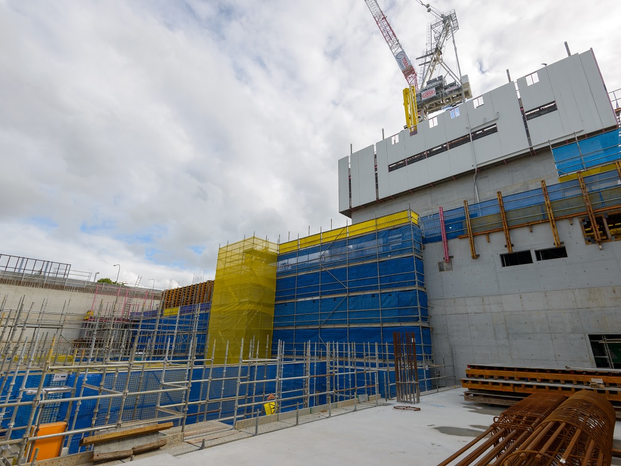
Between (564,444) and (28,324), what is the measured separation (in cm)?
2993

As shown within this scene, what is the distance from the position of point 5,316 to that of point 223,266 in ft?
68.0

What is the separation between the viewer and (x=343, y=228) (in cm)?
2351

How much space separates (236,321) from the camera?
24.2 meters

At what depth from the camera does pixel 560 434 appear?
4.30m

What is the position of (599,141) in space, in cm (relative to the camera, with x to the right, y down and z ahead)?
(1695, -535, 1748)

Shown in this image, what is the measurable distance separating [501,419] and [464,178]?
77.8 feet

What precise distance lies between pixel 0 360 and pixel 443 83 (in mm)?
45538

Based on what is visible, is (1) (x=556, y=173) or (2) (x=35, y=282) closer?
(1) (x=556, y=173)

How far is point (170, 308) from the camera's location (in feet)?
129

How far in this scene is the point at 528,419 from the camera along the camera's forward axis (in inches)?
209

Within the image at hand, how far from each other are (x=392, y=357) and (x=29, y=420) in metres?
16.6

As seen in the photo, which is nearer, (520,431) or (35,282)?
(520,431)

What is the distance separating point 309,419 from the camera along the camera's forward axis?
869cm

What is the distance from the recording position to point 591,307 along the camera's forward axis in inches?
563

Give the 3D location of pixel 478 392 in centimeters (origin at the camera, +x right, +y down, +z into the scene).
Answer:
(604, 575, 1094)

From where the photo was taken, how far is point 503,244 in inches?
692

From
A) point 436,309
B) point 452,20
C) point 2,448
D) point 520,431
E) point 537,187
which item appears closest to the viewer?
point 520,431

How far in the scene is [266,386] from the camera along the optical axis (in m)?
16.0

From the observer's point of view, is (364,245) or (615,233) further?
(364,245)

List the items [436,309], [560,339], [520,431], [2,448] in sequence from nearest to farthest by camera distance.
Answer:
1. [520,431]
2. [2,448]
3. [560,339]
4. [436,309]

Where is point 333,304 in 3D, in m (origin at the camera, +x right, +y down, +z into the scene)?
(1.68, 5.16, 22.49)

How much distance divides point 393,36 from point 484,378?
49226 millimetres
